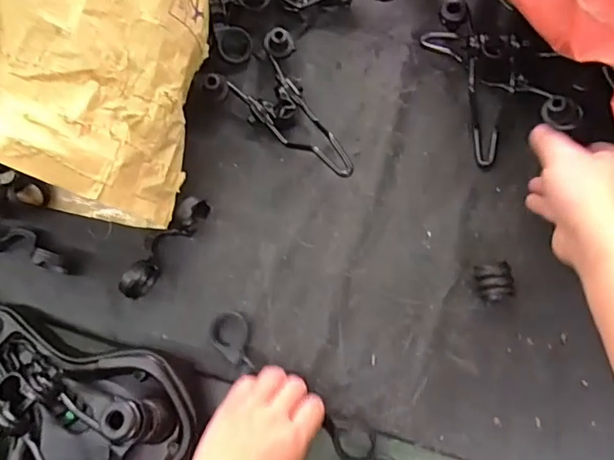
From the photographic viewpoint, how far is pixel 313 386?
0.547 metres

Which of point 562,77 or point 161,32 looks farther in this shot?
point 562,77

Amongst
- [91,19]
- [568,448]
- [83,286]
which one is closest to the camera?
[91,19]

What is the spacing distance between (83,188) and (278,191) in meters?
0.212

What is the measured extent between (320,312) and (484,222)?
0.207 meters

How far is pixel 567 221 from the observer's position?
1.381 feet

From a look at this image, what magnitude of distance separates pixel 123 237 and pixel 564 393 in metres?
0.491

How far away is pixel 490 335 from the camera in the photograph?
0.554 metres

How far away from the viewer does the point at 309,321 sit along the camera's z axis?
0.563m

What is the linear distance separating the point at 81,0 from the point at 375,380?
1.461ft

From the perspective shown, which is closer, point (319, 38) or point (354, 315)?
point (354, 315)

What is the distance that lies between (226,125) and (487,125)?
0.297 m

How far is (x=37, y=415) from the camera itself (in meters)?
0.500

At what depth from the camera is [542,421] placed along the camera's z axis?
0.537 meters

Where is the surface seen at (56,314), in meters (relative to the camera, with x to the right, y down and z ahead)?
(-0.268, 0.090, 0.574)

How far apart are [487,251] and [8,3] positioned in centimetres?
50.4

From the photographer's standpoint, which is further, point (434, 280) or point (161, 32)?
point (434, 280)

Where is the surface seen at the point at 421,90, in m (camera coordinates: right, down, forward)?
(0.135, -0.164, 0.622)

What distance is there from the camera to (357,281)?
57.0 cm

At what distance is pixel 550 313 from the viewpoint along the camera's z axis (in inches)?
21.83

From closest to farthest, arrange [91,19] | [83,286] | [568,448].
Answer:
[91,19] → [568,448] → [83,286]

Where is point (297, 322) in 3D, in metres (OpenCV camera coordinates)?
(-0.010, 0.098, 0.563)

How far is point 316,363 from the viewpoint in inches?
21.76
